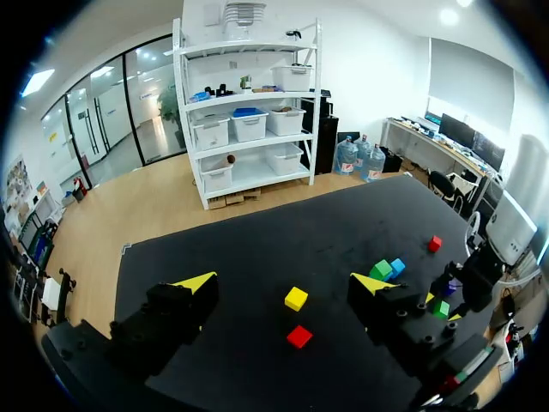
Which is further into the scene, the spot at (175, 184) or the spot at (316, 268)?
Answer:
The spot at (175, 184)
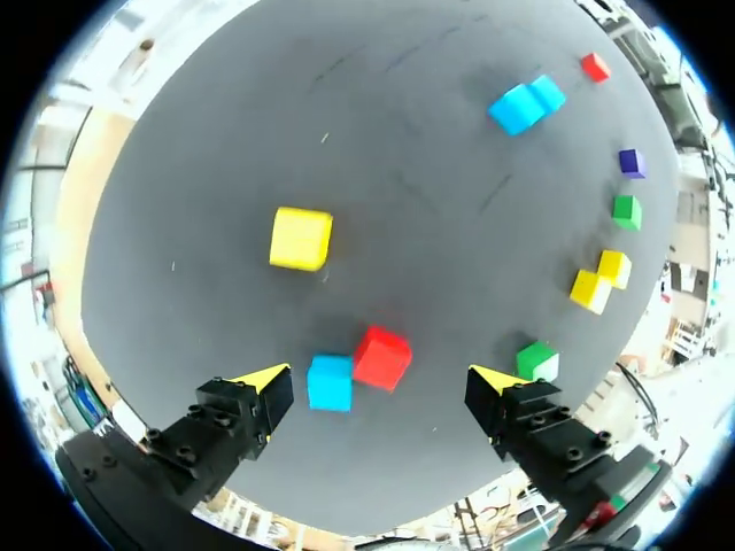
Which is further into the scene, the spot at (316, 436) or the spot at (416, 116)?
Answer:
The spot at (316, 436)
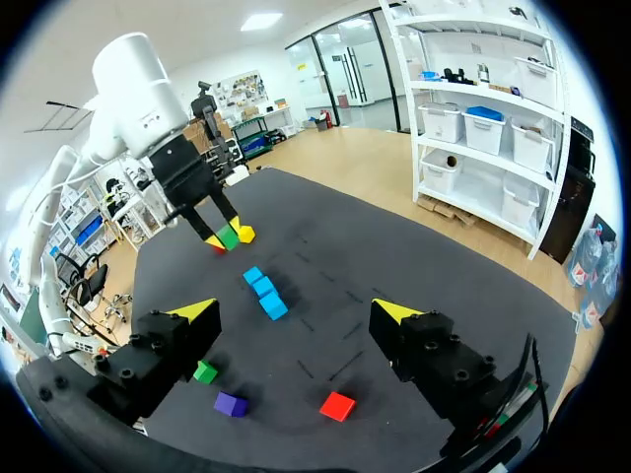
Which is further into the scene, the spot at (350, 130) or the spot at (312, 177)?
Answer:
The spot at (350, 130)
